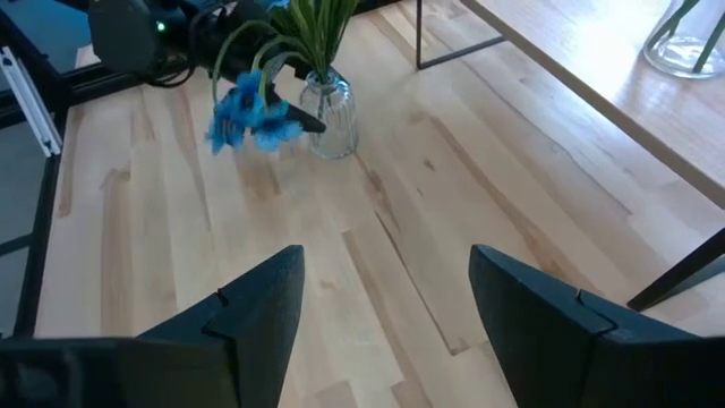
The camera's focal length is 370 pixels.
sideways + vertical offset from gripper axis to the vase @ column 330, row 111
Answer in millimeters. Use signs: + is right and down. -45, -6
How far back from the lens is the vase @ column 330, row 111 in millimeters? 401
